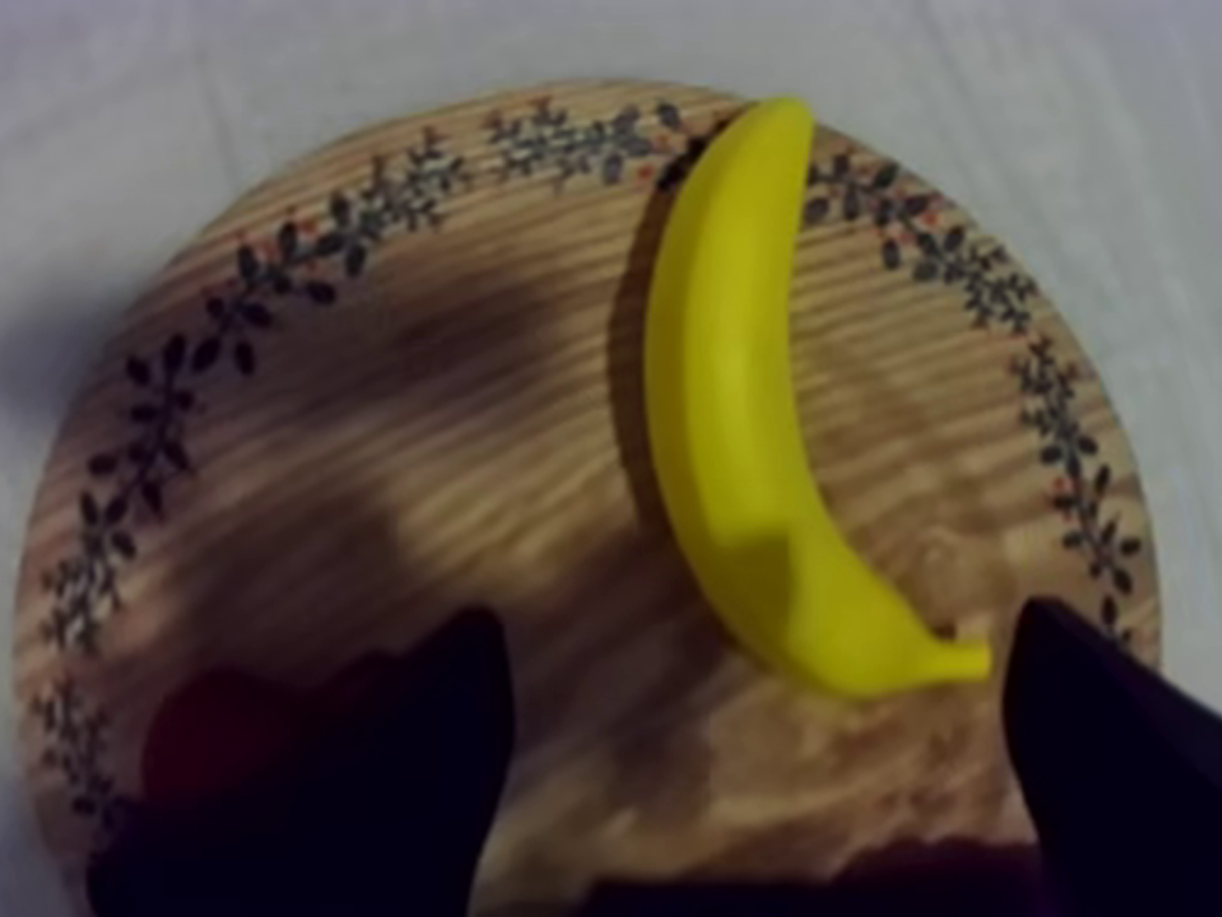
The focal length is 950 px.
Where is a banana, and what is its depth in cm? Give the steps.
Position in the image: (808, 606)
Endpoints: (692, 173), (866, 696)
Size in the image = √((866 − 692)² + (696 − 173)²) = 551 px
Real size ≈ 13.6 cm
Distance from the camera = focal length × real size ÷ size in the image = 950 × 13.6 ÷ 551 = 23.4 cm
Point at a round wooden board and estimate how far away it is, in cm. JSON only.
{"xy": [347, 462], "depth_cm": 21.3}
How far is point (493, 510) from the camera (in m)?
0.228
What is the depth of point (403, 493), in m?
0.219
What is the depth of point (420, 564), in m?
0.221
